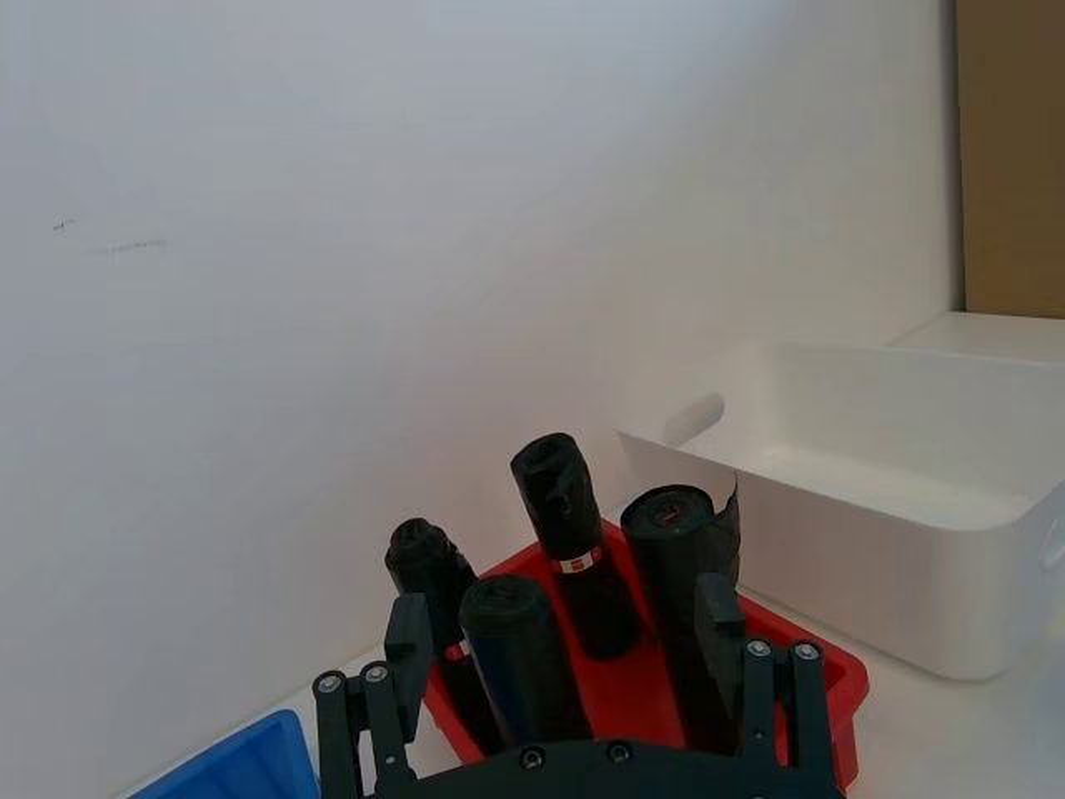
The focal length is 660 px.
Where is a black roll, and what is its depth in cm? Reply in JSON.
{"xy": [549, 470], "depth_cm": 39.3}
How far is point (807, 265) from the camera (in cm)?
70.4
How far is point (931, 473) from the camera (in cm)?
51.8
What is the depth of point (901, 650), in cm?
37.4
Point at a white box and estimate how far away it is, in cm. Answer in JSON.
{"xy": [901, 473], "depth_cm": 53.8}
